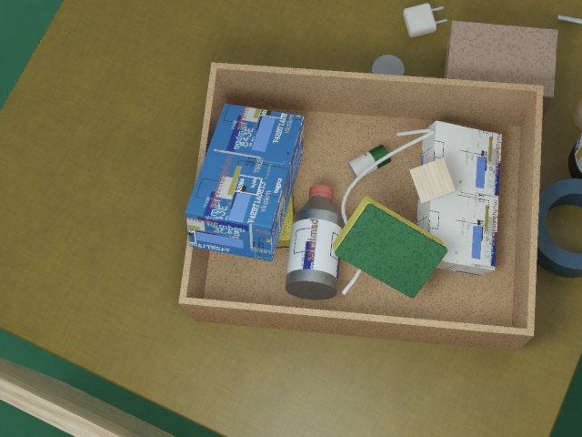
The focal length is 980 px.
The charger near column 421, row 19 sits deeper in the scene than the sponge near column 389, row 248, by 19.5 cm.
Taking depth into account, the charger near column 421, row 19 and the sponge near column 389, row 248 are 36.2 cm apart.
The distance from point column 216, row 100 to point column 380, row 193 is 24.1 cm.
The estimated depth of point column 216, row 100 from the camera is 121.6 cm.
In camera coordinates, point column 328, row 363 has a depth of 121.1 cm.
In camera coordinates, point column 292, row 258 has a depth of 117.1 cm.
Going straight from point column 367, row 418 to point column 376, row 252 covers 21.8 cm.
